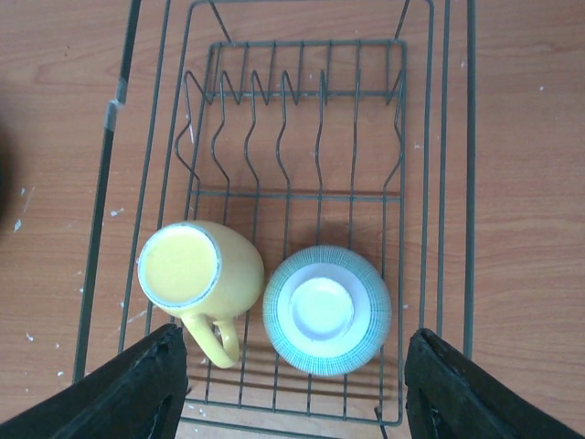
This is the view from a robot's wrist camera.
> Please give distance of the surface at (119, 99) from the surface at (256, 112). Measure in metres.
Approx. 0.147 m
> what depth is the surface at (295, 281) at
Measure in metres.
Approx. 0.282 m
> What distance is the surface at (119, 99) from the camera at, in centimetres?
Approx. 37.7 cm
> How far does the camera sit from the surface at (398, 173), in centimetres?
Approx. 34.9 cm
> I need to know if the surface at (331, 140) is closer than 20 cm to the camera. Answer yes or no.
No
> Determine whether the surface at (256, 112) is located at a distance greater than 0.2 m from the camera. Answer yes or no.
Yes
